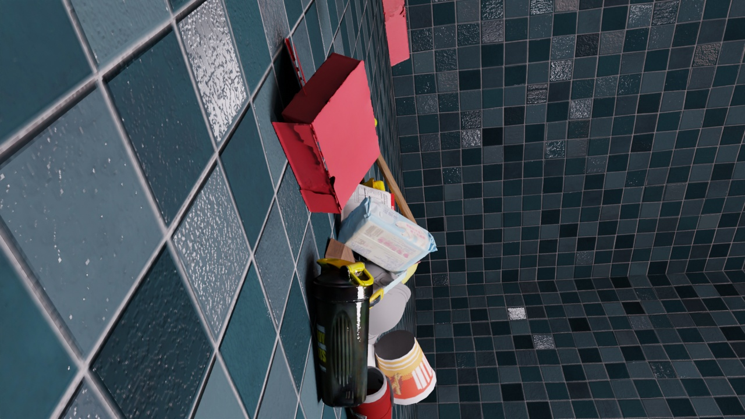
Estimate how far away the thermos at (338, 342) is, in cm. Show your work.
Edges: (343, 260), (335, 407)
Real size across the line of sight ~ 22.8 cm
Apparent size = sqrt((343 - 335)**2 + (407 - 260)**2) = 147 px
Focal length ~ 530 px
Depth = focal length * real size / apparent size = 530 * 22.8 / 147 = 82.2 cm
